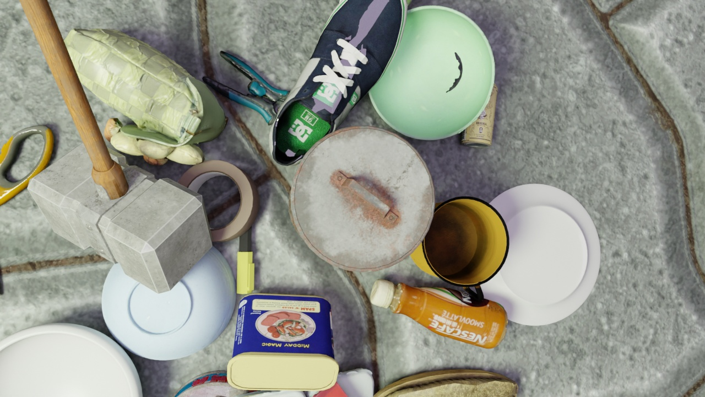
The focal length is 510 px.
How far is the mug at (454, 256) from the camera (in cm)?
61.0
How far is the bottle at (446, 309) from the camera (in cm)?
62.3
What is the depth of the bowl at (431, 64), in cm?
61.1
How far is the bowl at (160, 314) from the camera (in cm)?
56.6
